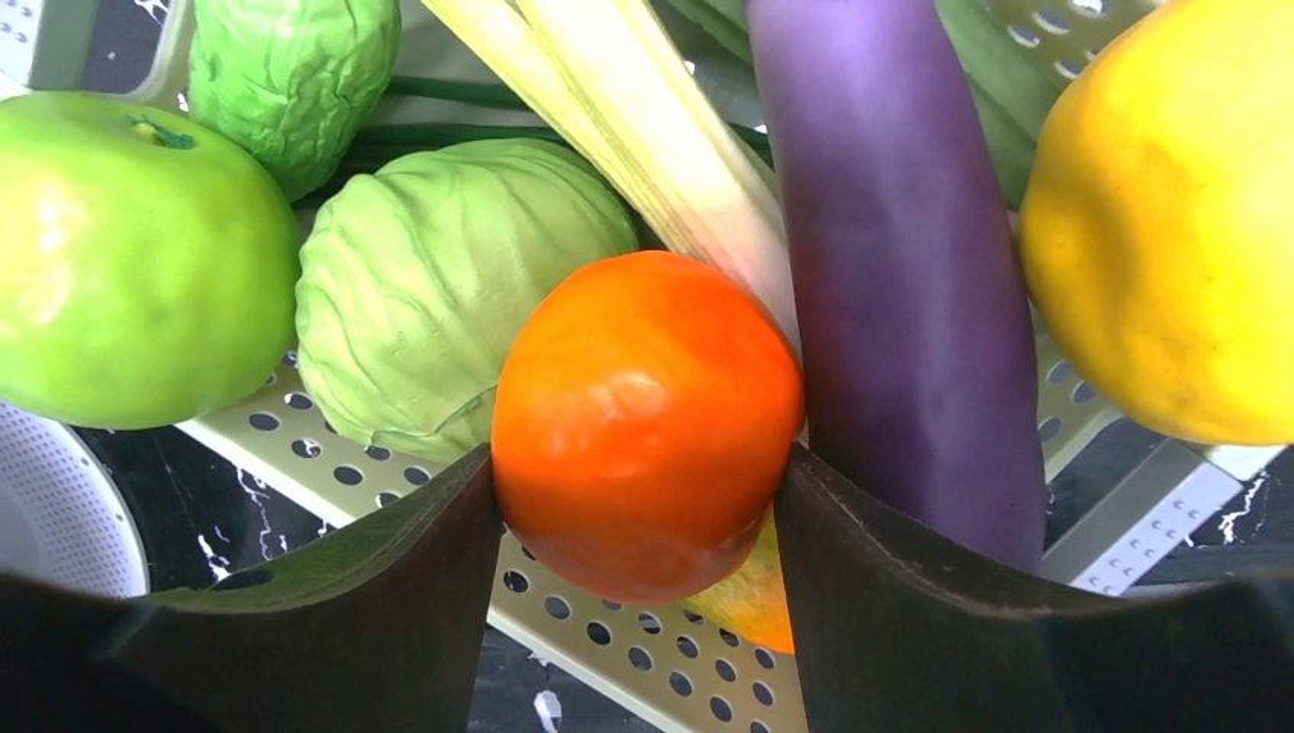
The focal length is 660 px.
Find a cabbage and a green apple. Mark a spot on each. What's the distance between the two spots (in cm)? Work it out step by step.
Cabbage: at (444, 292), depth ≈ 14.0 cm
Green apple: at (130, 260), depth ≈ 13.8 cm
Offset across the image ≈ 6.7 cm
Depth offset = 14.0 − 13.8 = 0.2 cm
Distance = √(offset across the image² + depth offset²) = √(6.7² + 0.2²) = 6.7 cm
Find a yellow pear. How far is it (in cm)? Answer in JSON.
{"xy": [1175, 214], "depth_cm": 9.0}
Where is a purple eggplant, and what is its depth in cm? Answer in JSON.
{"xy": [893, 260], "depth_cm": 11.7}
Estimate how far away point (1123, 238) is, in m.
0.098
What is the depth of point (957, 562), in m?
0.082
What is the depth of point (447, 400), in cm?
14.9
